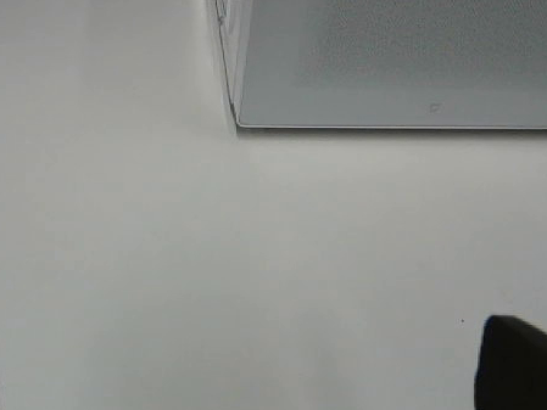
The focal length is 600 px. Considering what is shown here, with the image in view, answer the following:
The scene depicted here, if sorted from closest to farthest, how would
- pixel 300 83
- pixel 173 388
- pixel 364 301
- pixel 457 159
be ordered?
pixel 173 388 → pixel 364 301 → pixel 300 83 → pixel 457 159

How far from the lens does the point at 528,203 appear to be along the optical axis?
50.2 centimetres

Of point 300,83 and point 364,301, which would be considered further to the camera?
point 300,83

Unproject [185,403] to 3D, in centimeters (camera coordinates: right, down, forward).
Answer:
(-5.2, 11.7, 35.4)

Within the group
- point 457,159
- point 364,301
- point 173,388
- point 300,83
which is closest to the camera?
point 173,388

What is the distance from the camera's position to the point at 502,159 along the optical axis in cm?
53.5

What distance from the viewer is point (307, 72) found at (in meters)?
0.464

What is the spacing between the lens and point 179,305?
398 mm

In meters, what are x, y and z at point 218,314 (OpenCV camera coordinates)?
(-0.036, 0.073, 0.398)

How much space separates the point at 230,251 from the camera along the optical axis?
0.434m

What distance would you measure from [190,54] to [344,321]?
317mm

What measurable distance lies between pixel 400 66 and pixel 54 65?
12.31 inches

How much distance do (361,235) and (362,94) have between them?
0.119 metres

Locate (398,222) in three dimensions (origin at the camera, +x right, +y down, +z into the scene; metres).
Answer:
(0.097, 0.013, 0.472)

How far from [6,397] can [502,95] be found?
0.436 m

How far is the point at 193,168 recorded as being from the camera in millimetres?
485

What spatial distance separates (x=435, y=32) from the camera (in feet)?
1.502

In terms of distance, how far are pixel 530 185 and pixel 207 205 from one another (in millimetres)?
270

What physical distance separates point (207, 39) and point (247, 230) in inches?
9.84

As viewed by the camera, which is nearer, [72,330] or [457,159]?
[72,330]

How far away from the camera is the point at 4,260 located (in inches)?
15.91

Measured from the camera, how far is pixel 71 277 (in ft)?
1.319

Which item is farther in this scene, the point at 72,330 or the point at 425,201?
the point at 425,201
